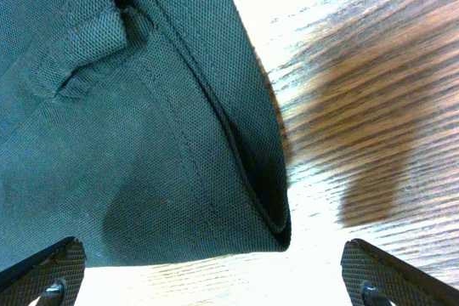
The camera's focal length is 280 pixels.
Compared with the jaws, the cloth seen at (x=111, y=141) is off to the left.
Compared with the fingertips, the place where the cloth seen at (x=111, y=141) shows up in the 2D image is higher.
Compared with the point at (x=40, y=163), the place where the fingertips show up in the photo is lower.
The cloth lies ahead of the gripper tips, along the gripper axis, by 1.5 in.
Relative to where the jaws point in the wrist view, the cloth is 1.0 in up.
